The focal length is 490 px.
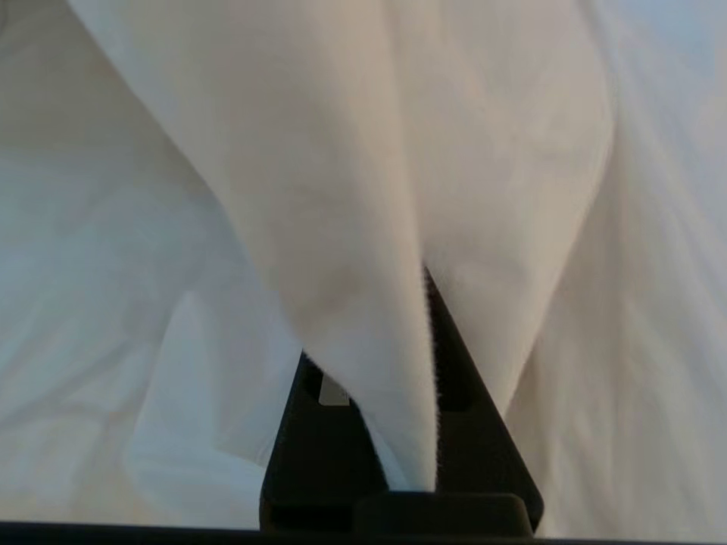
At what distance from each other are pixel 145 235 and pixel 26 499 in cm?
14.0

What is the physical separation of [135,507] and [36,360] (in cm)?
8.7

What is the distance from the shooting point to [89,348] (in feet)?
0.75

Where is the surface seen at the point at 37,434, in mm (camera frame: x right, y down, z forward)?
(-154, 77, 220)

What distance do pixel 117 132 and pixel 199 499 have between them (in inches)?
7.63

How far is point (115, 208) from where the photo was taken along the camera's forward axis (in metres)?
0.25

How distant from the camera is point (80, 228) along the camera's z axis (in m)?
0.24

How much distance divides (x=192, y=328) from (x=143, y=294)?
30 mm

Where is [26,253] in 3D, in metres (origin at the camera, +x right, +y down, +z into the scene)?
(-0.163, -0.009, 0.226)

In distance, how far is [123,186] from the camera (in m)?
0.25

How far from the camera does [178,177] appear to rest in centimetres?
26.0

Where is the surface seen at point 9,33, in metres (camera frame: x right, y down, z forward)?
(-0.176, -0.119, 0.233)

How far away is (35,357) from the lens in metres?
0.22

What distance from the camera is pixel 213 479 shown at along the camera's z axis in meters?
0.24

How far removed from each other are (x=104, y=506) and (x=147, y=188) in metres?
0.16

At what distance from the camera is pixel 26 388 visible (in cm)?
21.9

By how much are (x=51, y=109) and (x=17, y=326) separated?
0.11 m

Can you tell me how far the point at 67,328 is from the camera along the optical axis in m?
0.23
